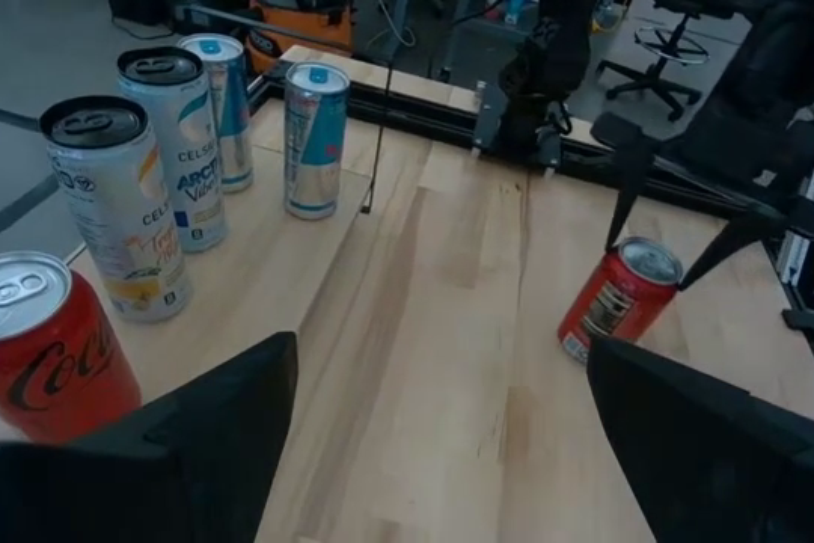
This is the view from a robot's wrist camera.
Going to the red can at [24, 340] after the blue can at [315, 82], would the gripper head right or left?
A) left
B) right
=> A
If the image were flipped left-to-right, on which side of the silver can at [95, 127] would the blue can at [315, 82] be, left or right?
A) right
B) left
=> B
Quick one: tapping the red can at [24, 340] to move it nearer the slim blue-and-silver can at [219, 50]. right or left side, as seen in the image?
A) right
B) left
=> B
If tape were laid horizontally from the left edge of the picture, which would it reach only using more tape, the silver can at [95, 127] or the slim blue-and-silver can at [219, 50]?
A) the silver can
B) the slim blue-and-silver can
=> B
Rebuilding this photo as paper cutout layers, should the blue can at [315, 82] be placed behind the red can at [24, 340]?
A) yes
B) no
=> A
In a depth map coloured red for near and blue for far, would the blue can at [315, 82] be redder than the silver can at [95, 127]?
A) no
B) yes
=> A
